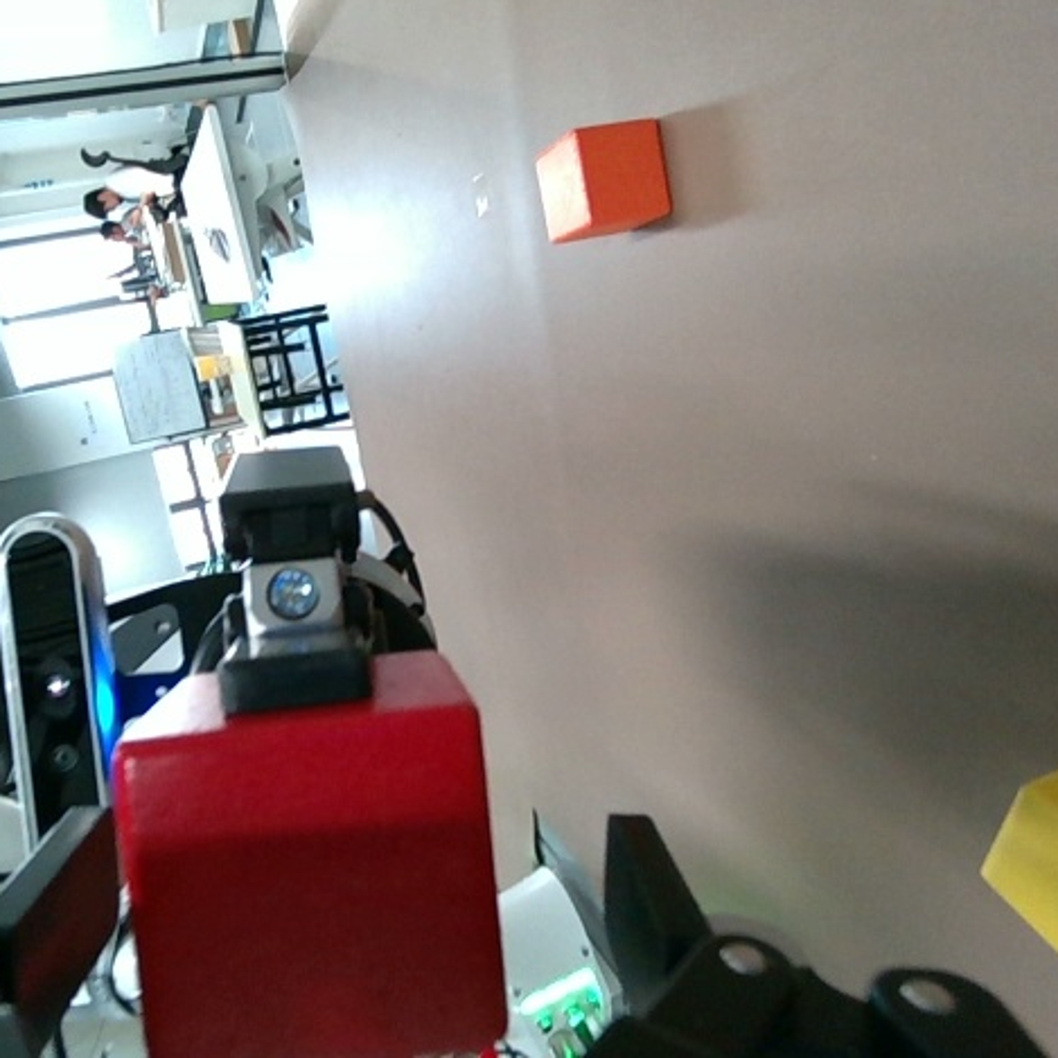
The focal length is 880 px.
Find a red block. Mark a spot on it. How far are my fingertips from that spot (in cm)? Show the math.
Where the fingertips would meet: at (370, 838), depth ≈ 16.4 cm
Red block: at (310, 849), depth ≈ 15.7 cm
Ahead = object depth - fingertip depth = 15.7 - 16.4 = -0.7 cm
Right of the fingertips ≈ -1.0 cm
Down from the fingertips ≈ 0.0 cm
Straight-line distance = √(ahead² + right² + down²) = √((-0.7)² + (-1.0)² + 0.0²) = 1.2 cm
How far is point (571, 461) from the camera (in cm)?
65.1
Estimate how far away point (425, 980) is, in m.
0.159
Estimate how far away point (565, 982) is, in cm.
83.4
